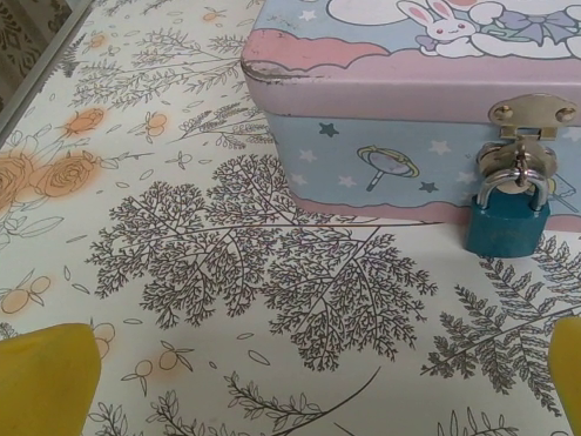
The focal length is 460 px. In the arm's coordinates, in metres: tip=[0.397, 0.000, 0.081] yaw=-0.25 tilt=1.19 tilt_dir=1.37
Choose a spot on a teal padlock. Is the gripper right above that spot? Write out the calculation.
Teal padlock: pixel (508, 215)
Where the gripper would land: (352, 422)
Gap right in the picture ≈ 0.057 m
Gap up in the picture ≈ 0.053 m
Picture right, in the arm's axes = (cos(yaw), sin(yaw)) = (cos(-0.25), sin(-0.25)) = (0.969, -0.247)
Picture up, in the arm's axes = (-sin(yaw), cos(yaw)) = (0.247, 0.969)
Move = gap right × picture right + gap up × picture up = 0.057 × (0.969, -0.247) + 0.053 × (0.247, 0.969) = (0.068, 0.037) m
New position = tip + move = (0.397, 0.000) + (0.068, 0.037) = (0.465, 0.037) m
Length of the move = √(0.068² + 0.037²) = 0.077 m
Lined up (within 0.02 m)? 0.077 ≥ 0.02, so no
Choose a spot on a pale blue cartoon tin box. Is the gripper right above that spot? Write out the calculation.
Pale blue cartoon tin box: pixel (487, 21)
Where the gripper would land: (352, 422)
Gap right in the picture ≈ 0.053 m
Gap up in the picture ≈ 0.088 m
Picture right, in the arm's axes = (cos(yaw), sin(yaw)) = (cos(-0.25), sin(-0.25)) = (0.969, -0.247)
Picture up, in the arm's axes = (-sin(yaw), cos(yaw)) = (0.247, 0.969)
Move = gap right × picture right + gap up × picture up = 0.053 × (0.969, -0.247) + 0.088 × (0.247, 0.969) = (0.073, 0.072) m
New position = tip + move = (0.397, 0.000) + (0.073, 0.072) = (0.470, 0.072) m
Length of the move = √(0.073² + 0.072²) = 0.103 m
Lined up (within 0.02 m)? 0.103 ≥ 0.02, so no
